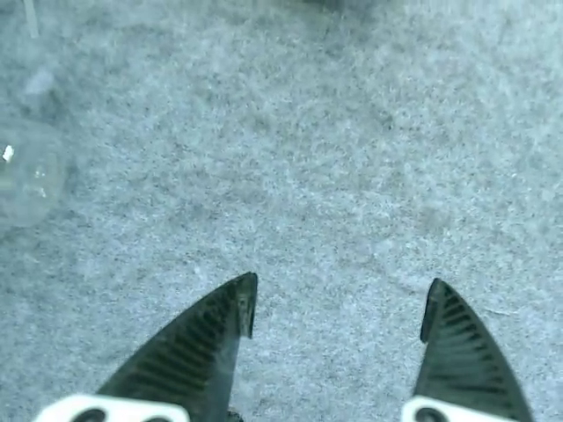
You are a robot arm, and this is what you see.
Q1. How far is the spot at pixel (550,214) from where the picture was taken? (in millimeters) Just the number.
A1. 208

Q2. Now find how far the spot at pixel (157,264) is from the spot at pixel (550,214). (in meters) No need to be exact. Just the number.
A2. 0.20

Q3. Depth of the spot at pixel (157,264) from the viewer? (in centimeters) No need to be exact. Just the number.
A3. 19

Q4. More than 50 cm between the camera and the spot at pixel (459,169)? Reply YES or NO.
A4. NO

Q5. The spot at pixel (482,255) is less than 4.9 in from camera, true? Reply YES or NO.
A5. NO

